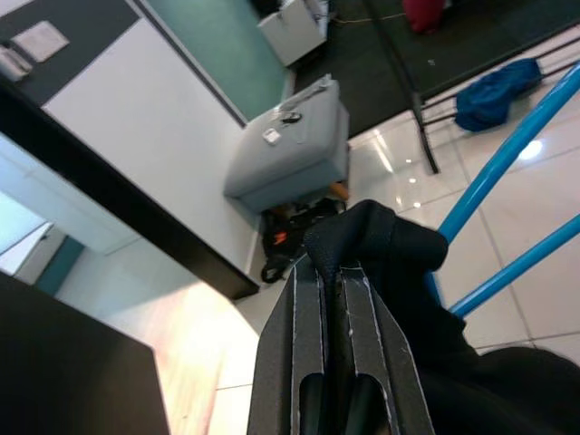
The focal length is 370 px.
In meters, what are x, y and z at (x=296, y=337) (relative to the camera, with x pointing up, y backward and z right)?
(-0.024, -0.071, 0.001)

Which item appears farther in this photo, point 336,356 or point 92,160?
point 92,160

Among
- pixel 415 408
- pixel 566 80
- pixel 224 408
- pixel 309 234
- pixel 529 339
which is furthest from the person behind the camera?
pixel 224 408

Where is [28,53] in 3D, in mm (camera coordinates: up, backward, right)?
(403, -926, -667)

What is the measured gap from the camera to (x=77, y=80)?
3.392 feet

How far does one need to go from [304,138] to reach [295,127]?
103 millimetres

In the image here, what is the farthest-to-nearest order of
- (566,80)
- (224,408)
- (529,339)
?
(224,408), (529,339), (566,80)

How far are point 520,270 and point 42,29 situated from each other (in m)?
1.235

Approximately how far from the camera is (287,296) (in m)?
0.082

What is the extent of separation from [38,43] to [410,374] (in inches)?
48.08

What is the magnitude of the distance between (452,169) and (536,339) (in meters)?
0.576

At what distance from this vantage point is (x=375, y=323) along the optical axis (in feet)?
0.237

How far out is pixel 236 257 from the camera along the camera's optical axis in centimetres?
130.4

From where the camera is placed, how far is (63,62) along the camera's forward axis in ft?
3.302

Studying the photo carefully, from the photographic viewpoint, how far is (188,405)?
1176mm

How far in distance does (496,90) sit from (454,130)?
179 millimetres

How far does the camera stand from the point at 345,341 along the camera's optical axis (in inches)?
2.76

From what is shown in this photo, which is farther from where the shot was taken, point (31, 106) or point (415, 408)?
point (31, 106)

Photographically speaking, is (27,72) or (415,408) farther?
(27,72)

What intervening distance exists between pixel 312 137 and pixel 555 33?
0.935 m

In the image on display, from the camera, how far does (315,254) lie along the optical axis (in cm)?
9.3

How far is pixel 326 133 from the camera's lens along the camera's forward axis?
48.72 inches

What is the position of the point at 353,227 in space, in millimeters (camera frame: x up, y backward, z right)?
(-3, -94, 16)
